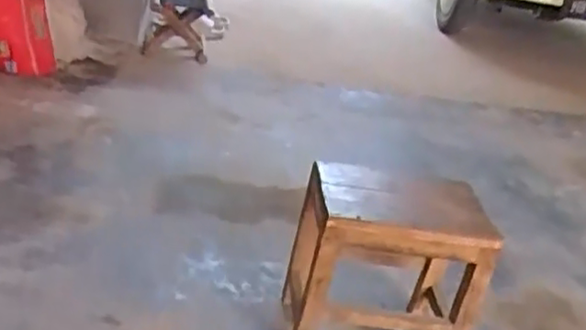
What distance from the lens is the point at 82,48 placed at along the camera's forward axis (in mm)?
2234

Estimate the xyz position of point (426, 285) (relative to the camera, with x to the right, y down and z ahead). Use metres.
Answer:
(0.234, 0.212, 1.233)

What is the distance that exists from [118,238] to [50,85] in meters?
0.921

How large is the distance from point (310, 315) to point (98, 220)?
59.6cm

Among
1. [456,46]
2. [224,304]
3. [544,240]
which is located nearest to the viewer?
[224,304]

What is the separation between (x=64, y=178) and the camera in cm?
145.5

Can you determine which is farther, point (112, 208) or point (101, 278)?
point (112, 208)

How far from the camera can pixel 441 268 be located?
4.018 feet

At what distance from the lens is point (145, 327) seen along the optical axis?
1.140 m

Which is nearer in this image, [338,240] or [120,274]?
[338,240]

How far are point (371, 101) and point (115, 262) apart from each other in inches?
41.24

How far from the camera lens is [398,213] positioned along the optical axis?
40.58 inches

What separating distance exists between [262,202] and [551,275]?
0.642 metres

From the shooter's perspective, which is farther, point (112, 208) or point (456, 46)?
point (456, 46)

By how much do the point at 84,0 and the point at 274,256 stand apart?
1575 mm

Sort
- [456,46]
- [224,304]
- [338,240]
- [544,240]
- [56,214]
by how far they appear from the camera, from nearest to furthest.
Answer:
[338,240], [224,304], [56,214], [544,240], [456,46]

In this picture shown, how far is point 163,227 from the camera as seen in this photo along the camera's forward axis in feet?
4.822

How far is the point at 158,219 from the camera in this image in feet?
4.863

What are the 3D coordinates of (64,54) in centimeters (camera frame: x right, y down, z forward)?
(-80.9, -38.9, 230.5)

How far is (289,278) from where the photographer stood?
1184 millimetres

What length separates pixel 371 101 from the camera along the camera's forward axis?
2.070 meters

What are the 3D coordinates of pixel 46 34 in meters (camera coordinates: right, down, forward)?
(-0.789, -0.417, 2.075)

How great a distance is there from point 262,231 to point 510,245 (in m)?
0.542
